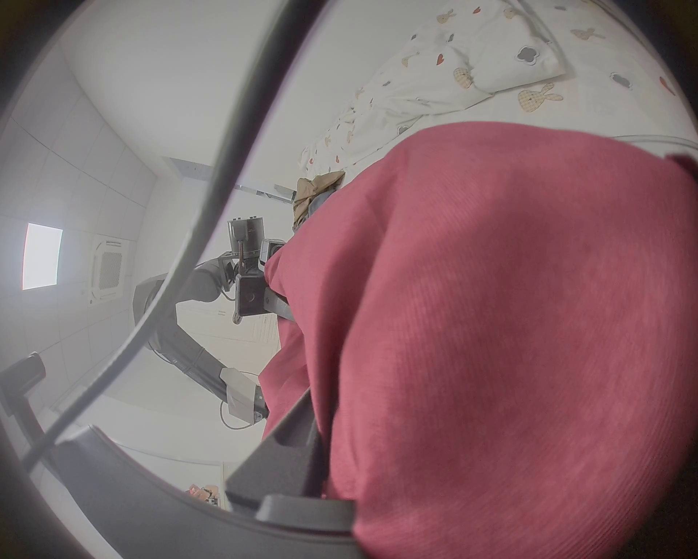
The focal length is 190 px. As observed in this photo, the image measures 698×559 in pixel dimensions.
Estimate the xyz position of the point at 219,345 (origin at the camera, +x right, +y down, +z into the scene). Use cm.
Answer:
(-200.8, 100.5, 249.8)

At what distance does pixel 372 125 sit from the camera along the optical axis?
53.5 cm

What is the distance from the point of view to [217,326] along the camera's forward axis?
256.4cm

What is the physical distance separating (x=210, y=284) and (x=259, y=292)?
0.397 ft

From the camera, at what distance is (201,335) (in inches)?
94.72

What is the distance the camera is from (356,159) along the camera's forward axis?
2.472ft

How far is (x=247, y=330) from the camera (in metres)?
2.801

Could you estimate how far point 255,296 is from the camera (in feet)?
0.702

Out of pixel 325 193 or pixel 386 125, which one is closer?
pixel 386 125

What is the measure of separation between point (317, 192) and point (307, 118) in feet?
2.487

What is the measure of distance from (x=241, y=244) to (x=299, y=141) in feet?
5.137

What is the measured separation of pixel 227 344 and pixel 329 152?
2.976 m

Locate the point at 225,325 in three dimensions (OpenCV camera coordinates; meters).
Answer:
(-1.960, 0.722, 2.633)

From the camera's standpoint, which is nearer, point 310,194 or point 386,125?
point 386,125

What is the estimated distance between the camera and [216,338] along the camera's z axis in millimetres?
2547

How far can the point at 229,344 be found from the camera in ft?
8.570

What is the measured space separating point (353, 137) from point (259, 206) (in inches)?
133.58

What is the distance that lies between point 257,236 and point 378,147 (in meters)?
0.576

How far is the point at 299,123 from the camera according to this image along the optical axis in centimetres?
111.7

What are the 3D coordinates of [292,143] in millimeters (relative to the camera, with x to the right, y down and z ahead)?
(-482, -1176, 1368)
